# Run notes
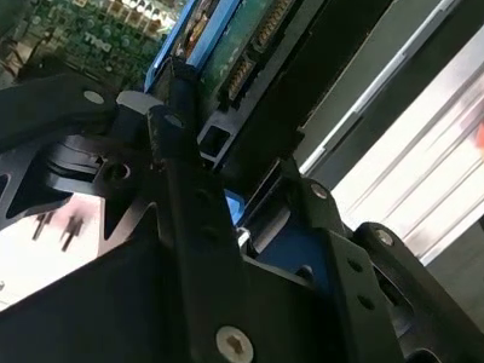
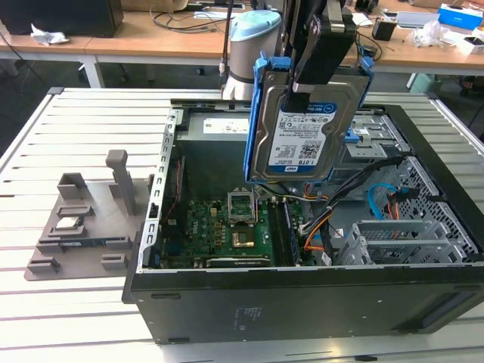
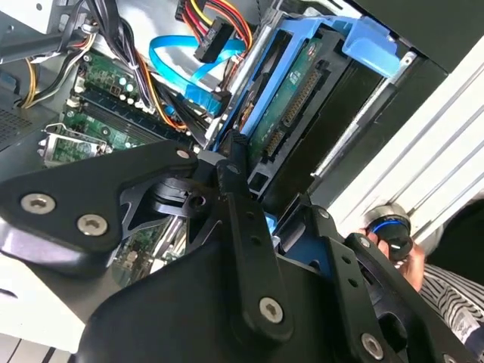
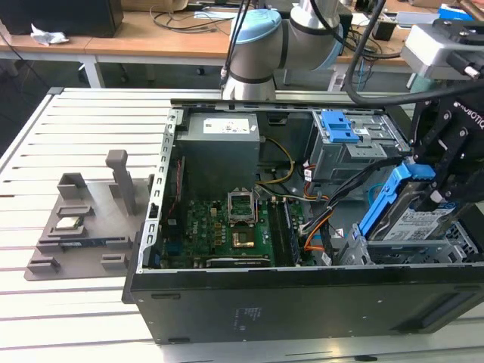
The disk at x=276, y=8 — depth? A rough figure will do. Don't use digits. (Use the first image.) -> twelve centimetres
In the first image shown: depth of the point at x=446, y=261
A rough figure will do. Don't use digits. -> one hundred eighty-six centimetres
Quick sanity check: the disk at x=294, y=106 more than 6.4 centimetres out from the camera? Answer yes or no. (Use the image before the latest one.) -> yes
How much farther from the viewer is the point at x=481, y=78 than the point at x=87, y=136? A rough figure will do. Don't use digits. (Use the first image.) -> thirty-nine centimetres
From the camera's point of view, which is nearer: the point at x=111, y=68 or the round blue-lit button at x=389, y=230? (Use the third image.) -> the point at x=111, y=68
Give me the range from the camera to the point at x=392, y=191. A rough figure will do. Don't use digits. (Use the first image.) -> fifty-seven centimetres
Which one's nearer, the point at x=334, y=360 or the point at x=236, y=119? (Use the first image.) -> the point at x=334, y=360
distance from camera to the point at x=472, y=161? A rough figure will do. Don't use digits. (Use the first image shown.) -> fifty-five centimetres
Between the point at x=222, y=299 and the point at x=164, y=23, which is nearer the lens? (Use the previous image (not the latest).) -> the point at x=222, y=299
